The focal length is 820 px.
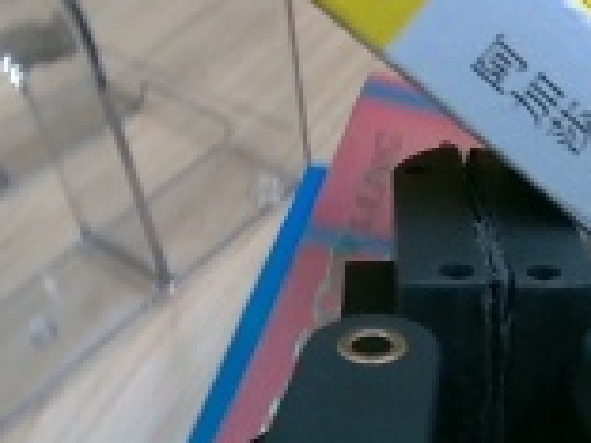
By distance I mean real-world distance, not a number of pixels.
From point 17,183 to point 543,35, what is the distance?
1.024 ft

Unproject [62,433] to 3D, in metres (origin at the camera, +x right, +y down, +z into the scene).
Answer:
(-0.071, 0.066, 0.266)

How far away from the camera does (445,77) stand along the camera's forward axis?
0.089m

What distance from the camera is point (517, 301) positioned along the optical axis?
8.1 centimetres

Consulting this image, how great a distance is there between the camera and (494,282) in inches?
3.29

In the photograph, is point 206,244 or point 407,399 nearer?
point 407,399

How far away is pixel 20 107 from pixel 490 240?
352 millimetres

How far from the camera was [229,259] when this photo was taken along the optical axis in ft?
1.037

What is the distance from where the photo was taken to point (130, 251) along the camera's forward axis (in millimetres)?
318

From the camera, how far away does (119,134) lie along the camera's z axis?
10.24 inches

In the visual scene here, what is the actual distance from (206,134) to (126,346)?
121 mm

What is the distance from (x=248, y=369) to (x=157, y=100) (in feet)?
0.722

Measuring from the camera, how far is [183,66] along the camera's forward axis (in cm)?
42.3

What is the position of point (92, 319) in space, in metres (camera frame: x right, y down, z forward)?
(-0.070, 0.035, 0.300)

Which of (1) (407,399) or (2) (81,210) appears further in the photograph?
(2) (81,210)

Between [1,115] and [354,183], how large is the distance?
222 mm

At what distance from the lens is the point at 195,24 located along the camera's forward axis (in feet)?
1.484

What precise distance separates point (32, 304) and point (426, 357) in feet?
0.844

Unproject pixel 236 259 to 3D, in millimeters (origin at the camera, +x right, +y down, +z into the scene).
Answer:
(-21, 14, 316)

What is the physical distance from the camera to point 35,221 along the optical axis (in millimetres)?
343
